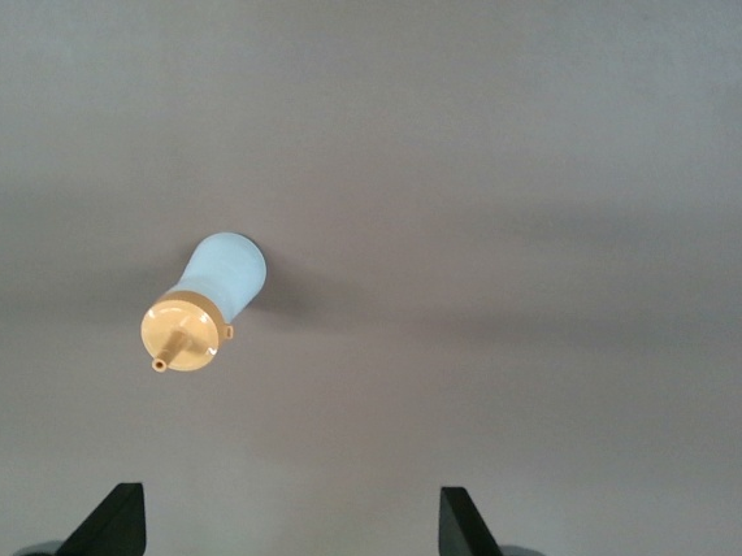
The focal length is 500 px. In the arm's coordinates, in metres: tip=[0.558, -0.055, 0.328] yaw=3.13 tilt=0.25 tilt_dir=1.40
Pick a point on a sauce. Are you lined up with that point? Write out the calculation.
Sauce: pixel (203, 305)
Where the gripper would land: (327, 252)
Gap right in the picture: about -0.078 m
Gap up in the picture: about 0.001 m
Picture right, in the arm's axes = (cos(yaw), sin(yaw)) = (cos(3.13), sin(3.13)) = (-1.000, 0.012)
Picture up, in the arm's axes = (-sin(yaw), cos(yaw)) = (-0.012, -1.000)
Move = gap right * picture right + gap up * picture up = -0.078 * (-1.000, 0.012) + 0.001 * (-0.012, -1.000) = (0.078, -0.002) m
Goal = tip + move = (0.558, -0.055) + (0.078, -0.002) = (0.636, -0.057) m
Length of the move = sqrt(0.078^2 + (-0.002)^2) = 0.078 m
Lined up (within 0.02 m)? 0.078 >= 0.02, so no
